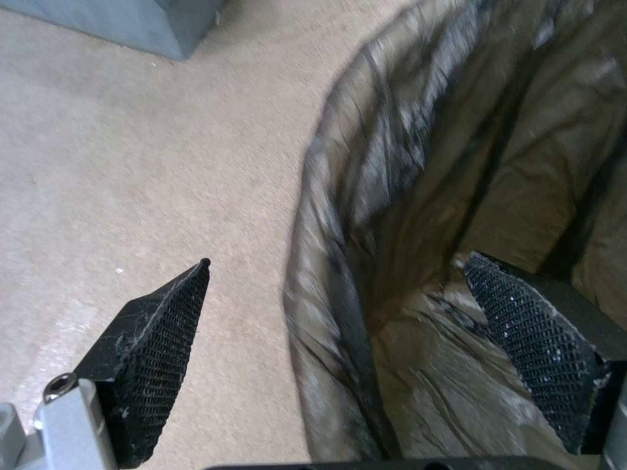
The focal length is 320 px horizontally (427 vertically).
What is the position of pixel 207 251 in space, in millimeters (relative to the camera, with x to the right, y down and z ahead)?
(-135, 14, 402)

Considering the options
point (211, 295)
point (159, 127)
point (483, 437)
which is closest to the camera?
point (483, 437)

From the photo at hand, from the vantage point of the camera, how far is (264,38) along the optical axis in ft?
1.856

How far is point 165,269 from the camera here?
39.7 cm

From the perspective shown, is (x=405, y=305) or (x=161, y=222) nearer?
(x=405, y=305)

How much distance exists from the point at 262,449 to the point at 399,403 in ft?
0.452

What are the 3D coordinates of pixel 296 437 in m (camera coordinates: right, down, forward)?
(-0.018, 0.148, 0.316)

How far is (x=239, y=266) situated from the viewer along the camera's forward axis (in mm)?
390

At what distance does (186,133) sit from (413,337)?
39.0 centimetres

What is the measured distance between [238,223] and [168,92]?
251 mm

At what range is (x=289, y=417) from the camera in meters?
0.322

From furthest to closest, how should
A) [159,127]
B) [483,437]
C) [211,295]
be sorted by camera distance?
[159,127] → [211,295] → [483,437]

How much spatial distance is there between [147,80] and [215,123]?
166 mm

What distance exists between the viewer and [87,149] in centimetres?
49.4

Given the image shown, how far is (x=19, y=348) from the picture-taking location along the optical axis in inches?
14.68

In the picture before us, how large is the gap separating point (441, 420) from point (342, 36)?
0.462 meters

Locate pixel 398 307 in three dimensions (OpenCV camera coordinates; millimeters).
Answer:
(87, 55, 336)

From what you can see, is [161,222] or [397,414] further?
[161,222]

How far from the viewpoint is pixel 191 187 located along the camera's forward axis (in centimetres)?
44.4

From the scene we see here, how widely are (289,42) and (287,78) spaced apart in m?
0.070

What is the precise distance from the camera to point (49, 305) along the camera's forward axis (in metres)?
0.391

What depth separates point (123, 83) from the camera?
1.813 ft

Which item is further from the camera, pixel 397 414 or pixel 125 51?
pixel 125 51
